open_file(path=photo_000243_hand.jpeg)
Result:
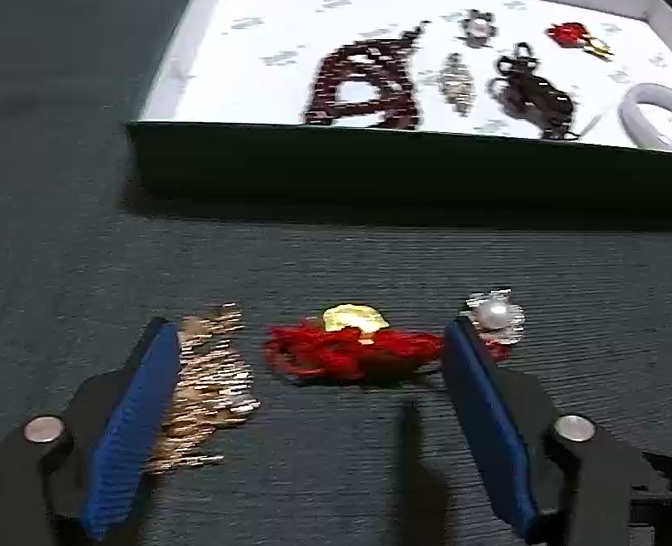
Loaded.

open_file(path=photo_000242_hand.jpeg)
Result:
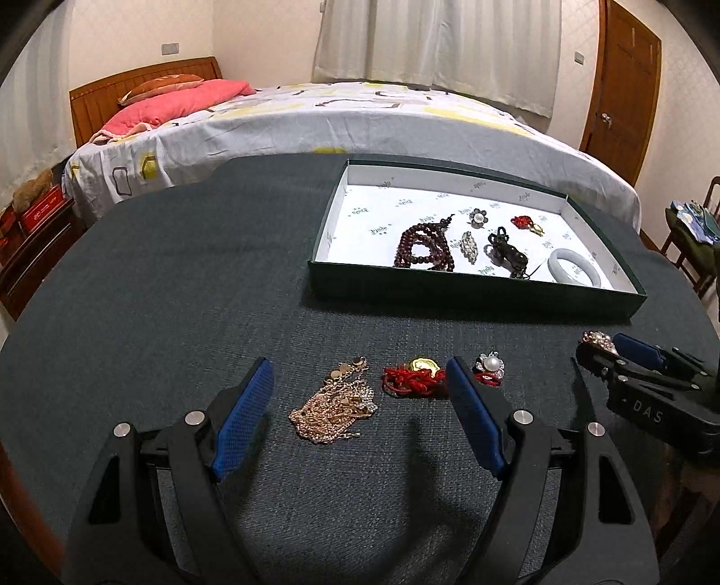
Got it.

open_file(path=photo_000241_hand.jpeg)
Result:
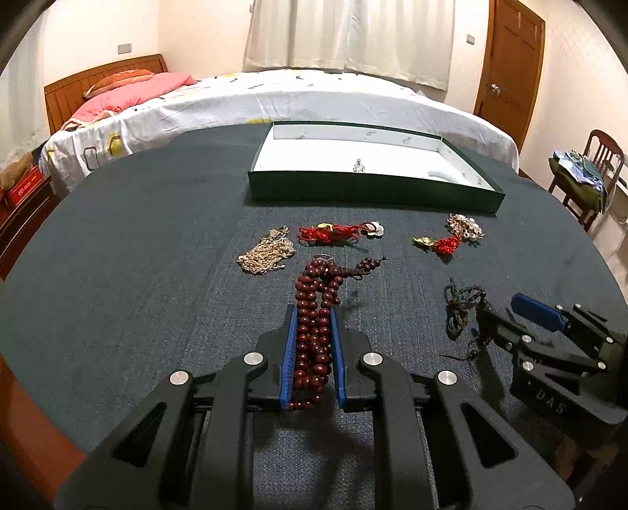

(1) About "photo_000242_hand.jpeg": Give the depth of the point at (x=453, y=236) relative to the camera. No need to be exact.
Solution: 26cm
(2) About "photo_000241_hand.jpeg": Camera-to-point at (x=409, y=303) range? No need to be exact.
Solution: 17cm
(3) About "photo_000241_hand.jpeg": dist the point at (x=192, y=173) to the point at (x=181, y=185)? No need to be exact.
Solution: 3cm
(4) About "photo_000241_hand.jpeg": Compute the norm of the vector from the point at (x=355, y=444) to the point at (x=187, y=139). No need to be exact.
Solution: 62cm
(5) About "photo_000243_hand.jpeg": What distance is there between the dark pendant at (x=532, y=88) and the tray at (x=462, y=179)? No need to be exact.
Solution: 8cm
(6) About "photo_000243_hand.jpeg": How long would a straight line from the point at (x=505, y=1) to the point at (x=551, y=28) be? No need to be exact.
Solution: 5cm
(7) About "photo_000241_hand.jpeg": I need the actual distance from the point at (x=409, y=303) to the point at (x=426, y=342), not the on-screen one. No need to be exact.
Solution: 3cm
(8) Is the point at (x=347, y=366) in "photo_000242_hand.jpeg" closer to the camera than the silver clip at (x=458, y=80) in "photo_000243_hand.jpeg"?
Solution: Yes
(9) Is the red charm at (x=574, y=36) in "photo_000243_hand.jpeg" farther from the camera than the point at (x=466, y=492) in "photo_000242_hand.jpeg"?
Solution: Yes
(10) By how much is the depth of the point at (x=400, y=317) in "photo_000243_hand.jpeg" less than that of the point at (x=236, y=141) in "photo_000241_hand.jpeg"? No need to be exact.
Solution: 23cm
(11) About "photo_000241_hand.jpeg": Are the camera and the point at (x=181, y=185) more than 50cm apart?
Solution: No
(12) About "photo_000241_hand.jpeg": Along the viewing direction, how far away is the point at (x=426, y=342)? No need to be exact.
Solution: 15cm
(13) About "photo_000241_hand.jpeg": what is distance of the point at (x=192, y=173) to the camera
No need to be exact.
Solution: 30cm
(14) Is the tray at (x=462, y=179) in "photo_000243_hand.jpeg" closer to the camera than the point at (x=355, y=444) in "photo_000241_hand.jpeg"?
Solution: No
